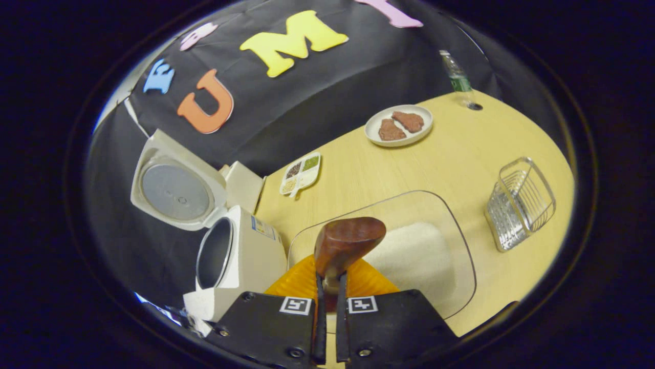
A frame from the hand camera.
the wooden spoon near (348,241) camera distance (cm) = 6.9
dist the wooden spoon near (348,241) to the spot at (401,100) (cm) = 67.8
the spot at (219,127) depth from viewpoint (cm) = 58.5
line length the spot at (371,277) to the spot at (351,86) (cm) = 64.3
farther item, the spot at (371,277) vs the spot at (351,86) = spot at (351,86)
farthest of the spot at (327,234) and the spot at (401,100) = spot at (401,100)
